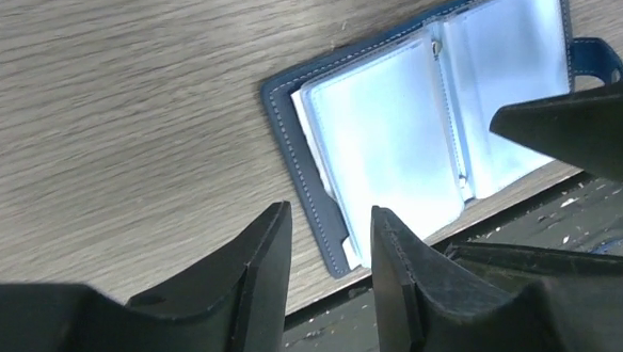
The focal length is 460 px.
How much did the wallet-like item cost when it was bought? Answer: Can't tell from the photo.
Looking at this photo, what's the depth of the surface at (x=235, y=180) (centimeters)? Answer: It's 18.7 centimeters away.
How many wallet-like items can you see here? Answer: Just one.
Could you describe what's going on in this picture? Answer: An open, wallet-like item with pale blue panels and a stitched navy border lies on a wood-grain surface. Dark gripper parts reach in from the bottom and right edges. A darker, speckled area shows past the edge of the wood at the lower right.
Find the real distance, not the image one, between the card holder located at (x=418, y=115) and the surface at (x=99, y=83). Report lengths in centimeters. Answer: Somewhere around 12.5 centimeters.
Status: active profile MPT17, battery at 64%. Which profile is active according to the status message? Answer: The active profile is MPT17.
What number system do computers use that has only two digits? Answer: Binary.
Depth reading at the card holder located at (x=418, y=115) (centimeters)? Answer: Roughly 19.9 centimeters from the viewpoint.
